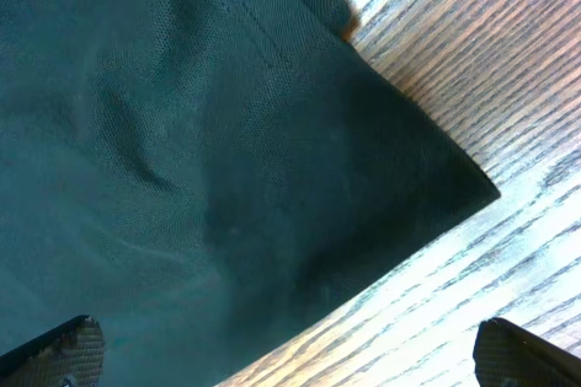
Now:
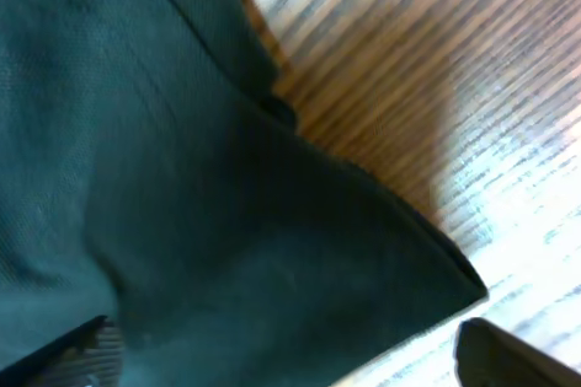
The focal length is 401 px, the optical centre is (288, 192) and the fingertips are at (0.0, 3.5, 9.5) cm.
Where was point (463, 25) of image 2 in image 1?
[479, 14]
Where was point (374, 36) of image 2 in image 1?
[414, 23]
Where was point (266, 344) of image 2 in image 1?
[322, 246]
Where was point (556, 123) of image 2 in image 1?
[550, 88]
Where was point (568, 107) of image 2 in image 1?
[559, 75]
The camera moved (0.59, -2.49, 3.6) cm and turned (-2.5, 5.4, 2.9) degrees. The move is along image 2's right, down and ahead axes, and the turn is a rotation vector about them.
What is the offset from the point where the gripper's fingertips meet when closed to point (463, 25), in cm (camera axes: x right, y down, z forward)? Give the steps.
Match in image 1: (479, 14)
Lens distortion: small
With the camera's turn undone = (479, 14) rotated by (2.5, -5.4, -2.9) degrees = (429, -8)
Disparity in x = 429 - 463 = -34 px
Pixels from centre = 429 - 288 = 141 px
Depth = (focal length * move right - pixels from centre * move ahead) / disparity = (401 * 0.59 - 141 * 3.6) / (-34) = (236.59 - 507.6) / (-34) = -271.01 / (-34) = 8.0 cm
Right of the camera = (x - centre x) * depth / focal length = (463 - 288) * 8.0 / 401 = 3.5 cm
Down from the camera = (y - centre y) * depth / focal length = (25 - 192) * 8.0 / 401 = -3.3 cm
Offset = (right, down, depth) - fingertips = (3.5, -3.3, 8.0) - (0.0, 3.5, 9.5) = (3.5, -6.8, -1.5) cm
Would closing now pinch that exact spot? no
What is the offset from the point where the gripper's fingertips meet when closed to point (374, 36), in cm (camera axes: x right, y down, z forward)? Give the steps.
Match in image 1: (414, 23)
Lens distortion: small
With the camera's turn undone = (414, 23) rotated by (2.5, -5.4, -2.9) degrees = (367, 1)
Disparity in y = 1 - 36 = -35 px
Pixels from centre = 1 - 192 = -191 px
Depth = (focal length * move down - pixels from centre * move ahead) / disparity = (401 * (-2.49) - (-191) * 3.6) / (-35) = (-998.49 - (-687.6)) / (-35) = -310.89 / (-35) = 8.9 cm
Right of the camera = (x - centre x) * depth / focal length = (374 - 288) * 8.9 / 401 = 1.9 cm
Down from the camera = (y - centre y) * depth / focal length = (36 - 192) * 8.9 / 401 = -3.5 cm
Offset = (right, down, depth) - fingertips = (1.9, -3.5, 8.9) - (0.0, 3.5, 9.5) = (1.9, -7.0, -0.6) cm
Would closing now pinch that exact spot? no
